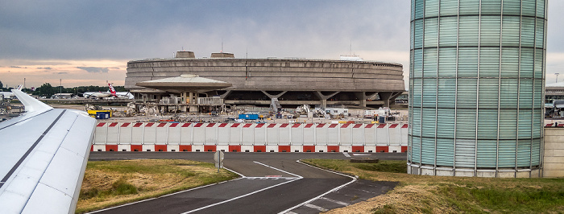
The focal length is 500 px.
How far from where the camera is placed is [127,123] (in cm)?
4562

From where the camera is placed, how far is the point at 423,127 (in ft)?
103

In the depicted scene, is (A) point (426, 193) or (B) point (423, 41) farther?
(B) point (423, 41)

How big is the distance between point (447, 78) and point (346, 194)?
1176 cm

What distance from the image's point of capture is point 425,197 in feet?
70.9

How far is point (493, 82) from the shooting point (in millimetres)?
29656

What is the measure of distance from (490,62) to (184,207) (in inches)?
791

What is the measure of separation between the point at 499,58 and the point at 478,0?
11.9 feet

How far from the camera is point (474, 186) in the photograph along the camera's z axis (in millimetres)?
25062

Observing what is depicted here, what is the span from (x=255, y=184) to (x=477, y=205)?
10.6 m

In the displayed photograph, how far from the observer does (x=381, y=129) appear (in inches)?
1802

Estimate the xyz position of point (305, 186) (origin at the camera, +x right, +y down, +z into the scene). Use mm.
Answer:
(1184, 3952, 25094)

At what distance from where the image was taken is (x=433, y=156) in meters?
31.1

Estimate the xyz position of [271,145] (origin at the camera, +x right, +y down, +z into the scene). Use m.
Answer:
(-0.90, 3.41, 44.91)

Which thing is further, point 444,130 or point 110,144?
point 110,144

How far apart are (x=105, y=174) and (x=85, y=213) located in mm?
8566

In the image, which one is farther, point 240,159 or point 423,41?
point 240,159

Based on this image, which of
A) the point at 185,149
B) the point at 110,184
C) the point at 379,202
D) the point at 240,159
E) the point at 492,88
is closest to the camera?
the point at 379,202

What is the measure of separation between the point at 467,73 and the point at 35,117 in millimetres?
23170

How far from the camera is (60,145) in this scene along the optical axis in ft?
41.1

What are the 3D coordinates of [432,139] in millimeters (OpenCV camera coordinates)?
(9281, 2015, 31125)

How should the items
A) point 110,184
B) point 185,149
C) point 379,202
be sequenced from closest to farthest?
point 379,202, point 110,184, point 185,149

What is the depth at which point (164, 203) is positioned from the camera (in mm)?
20156
